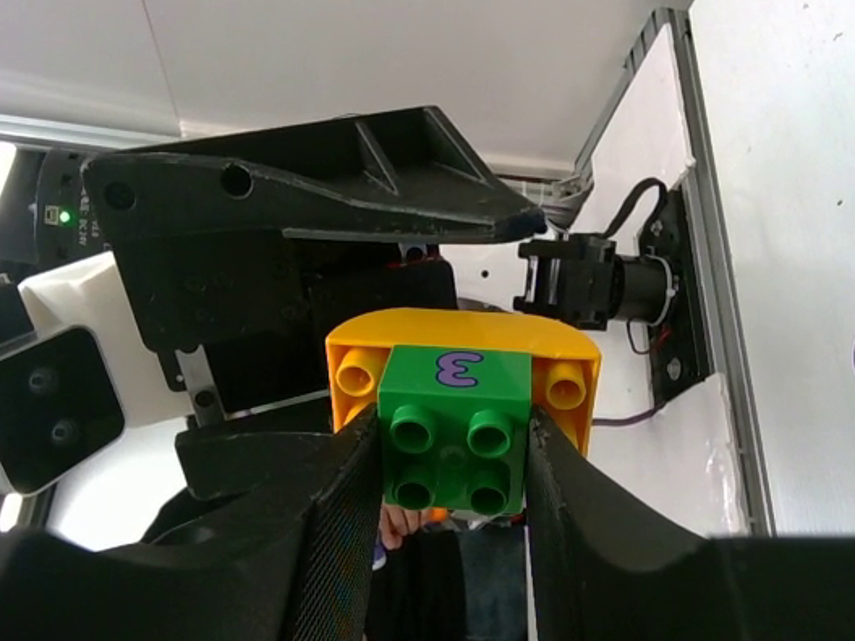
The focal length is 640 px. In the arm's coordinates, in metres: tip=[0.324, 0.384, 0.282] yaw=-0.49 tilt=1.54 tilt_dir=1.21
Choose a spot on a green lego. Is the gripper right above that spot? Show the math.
Green lego: pixel (454, 405)
Spot straight below the gripper: right of the image
Offset right in the image ≈ 0.018 m (as if seen from straight overhead; perspective puts the point's pixel left of the landing spot)
Offset up in the image ≈ -0.008 m
Image right, in the arm's axes = (cos(yaw), sin(yaw)) = (cos(-0.49), sin(-0.49)) = (0.882, -0.471)
Image up, in the arm's axes = (-sin(yaw), cos(yaw)) = (0.471, 0.882)
Move = offset right × image right + offset up × image up = 0.018 × (0.882, -0.471) + (-0.008) × (0.471, 0.882) = (0.012, -0.016) m
New position = tip + move = (0.324, 0.384) + (0.012, -0.016) = (0.336, 0.368) m
Distance to move = √(0.012² + (-0.016)²) = 0.02000 m
Lined up (within 0.02 m)? 0.02000 ≥ 0.02, so no
